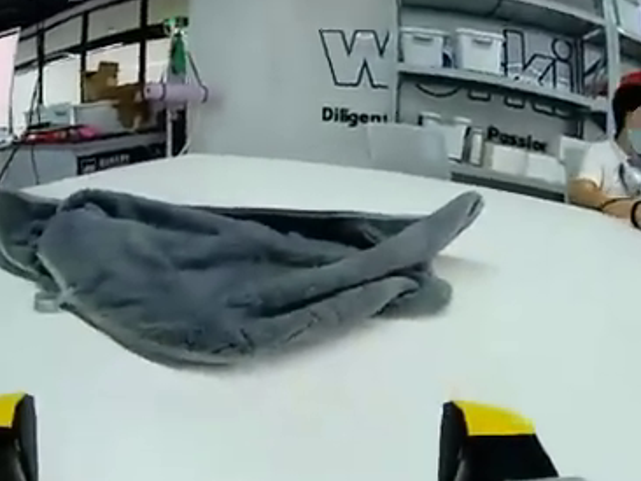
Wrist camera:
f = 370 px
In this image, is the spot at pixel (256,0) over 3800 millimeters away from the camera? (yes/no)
no
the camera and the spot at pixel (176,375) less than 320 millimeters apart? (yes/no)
yes
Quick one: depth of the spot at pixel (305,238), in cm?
Roughly 44.6 centimeters.
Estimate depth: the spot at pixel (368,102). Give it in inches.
Looks like 104.0 inches.
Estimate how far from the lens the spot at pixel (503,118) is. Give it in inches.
About 95.3 inches.
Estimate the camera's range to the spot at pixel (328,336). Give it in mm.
The camera is 285 millimeters from the spot at pixel (328,336).
